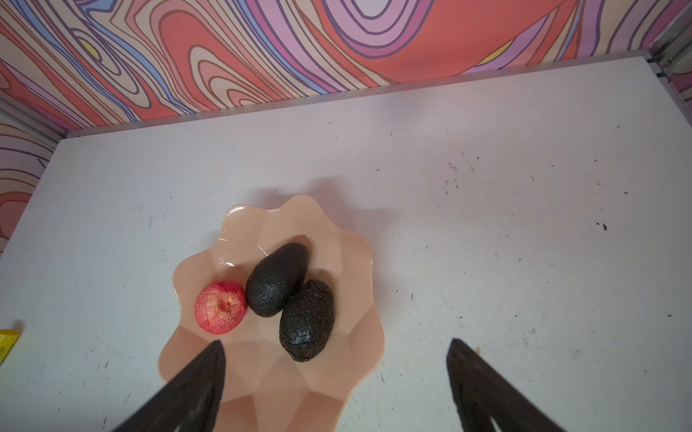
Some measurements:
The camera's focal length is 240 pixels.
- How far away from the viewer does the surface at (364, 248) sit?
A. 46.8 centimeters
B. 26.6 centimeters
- B
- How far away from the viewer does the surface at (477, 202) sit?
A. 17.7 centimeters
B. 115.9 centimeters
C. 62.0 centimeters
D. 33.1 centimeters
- D
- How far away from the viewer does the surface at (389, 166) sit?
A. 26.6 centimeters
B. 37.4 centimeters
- B
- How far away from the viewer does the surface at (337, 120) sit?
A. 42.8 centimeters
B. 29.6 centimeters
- A
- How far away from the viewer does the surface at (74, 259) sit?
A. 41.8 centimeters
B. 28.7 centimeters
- A
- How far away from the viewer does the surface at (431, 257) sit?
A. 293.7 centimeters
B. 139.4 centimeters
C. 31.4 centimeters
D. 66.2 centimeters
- C
